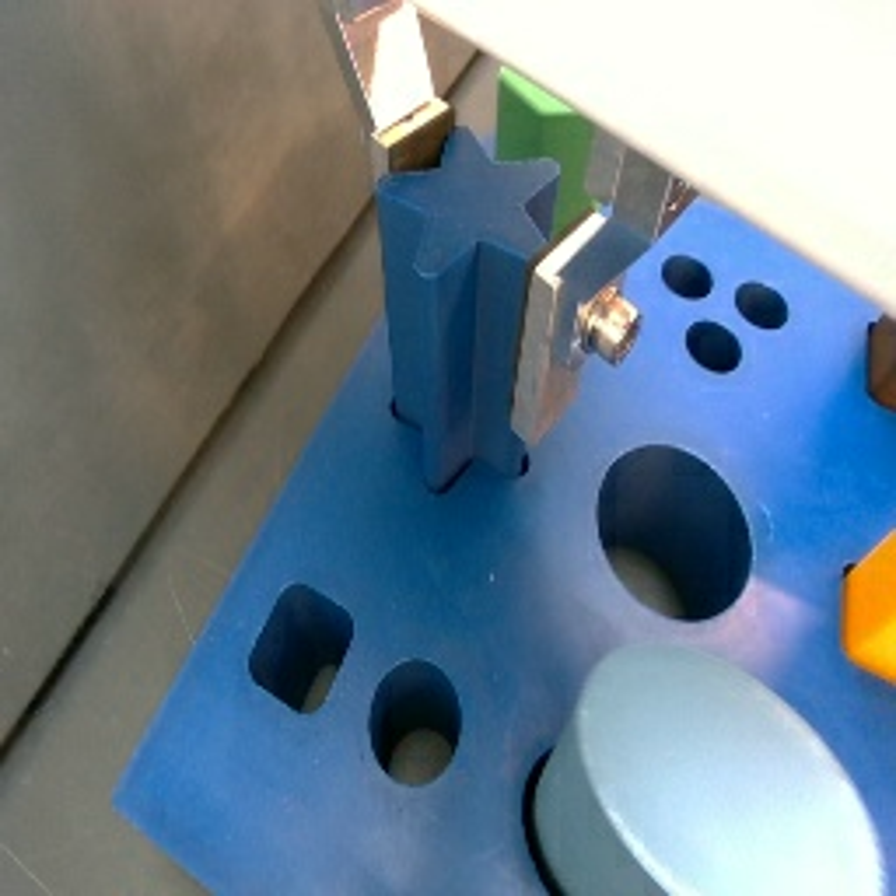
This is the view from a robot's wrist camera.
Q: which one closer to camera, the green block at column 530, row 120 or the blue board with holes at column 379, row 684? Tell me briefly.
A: The blue board with holes.
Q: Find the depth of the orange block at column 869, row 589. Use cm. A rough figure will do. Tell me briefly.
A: About 14 cm from the camera.
